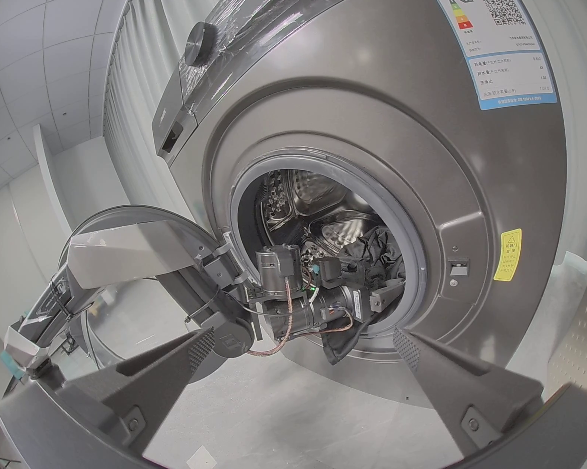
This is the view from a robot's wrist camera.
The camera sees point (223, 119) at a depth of twenty-two centimetres.
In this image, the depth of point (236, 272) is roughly forty-one centimetres.
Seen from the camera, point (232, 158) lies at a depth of twenty-six centimetres.
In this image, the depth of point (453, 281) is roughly sixteen centimetres.
